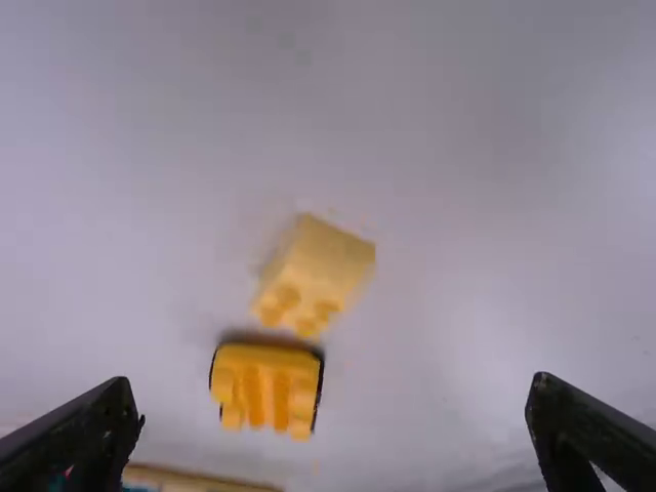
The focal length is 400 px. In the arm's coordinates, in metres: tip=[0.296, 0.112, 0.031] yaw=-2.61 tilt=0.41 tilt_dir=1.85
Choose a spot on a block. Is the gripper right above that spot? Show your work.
Block: pixel (318, 272)
Spot straight below the gripper: (351, 206)
Offset right in the picture ≈ -0.010 m
Offset up in the picture ≈ -0.017 m
Picture right, in the arm's axes = (cos(yaw), sin(yaw)) = (cos(-2.61), sin(-2.61)) = (-0.862, -0.507)
Picture up, in the arm's axes = (-sin(yaw), cos(yaw)) = (0.507, -0.862)
Move = offset right × picture right + offset up × picture up = -0.010 × (-0.862, -0.507) + (-0.017) × (0.507, -0.862) = (0.000, 0.020) m
Target = tip + move = (0.296, 0.112) + (0.000, 0.020) = (0.296, 0.132) m
Distance to move = √(0.000² + 0.020²) = 0.02000 m
Lined up (within 0.02 m)? 0.02000 ≥ 0.02, so no
